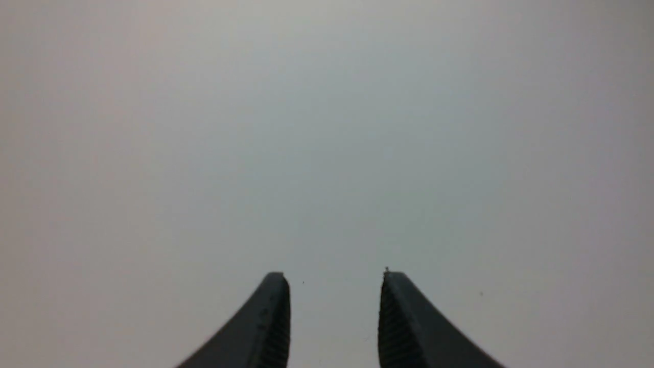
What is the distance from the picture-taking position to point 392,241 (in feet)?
1.213

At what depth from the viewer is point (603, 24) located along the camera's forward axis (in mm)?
400

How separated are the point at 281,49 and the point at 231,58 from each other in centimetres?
4.1

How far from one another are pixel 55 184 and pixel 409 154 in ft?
0.914

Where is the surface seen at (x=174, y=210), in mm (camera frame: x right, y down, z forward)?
(-120, 16, 362)

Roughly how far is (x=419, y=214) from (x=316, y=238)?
0.283 feet

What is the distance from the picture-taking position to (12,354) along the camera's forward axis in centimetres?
34.7

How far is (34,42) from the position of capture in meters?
0.368

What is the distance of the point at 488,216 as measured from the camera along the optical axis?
1.237 ft

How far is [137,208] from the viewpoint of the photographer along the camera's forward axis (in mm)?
361

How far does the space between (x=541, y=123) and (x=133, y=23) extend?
1.130ft

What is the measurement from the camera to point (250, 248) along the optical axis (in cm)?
36.3

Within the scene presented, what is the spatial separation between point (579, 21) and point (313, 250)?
11.81 inches

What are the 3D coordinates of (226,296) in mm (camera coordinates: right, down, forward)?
(-79, 83, 358)

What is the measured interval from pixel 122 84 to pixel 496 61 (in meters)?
0.307

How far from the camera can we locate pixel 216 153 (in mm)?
368

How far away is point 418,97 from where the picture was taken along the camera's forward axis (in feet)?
1.254

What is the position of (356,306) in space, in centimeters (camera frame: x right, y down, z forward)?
(2.2, 9.2, 36.3)
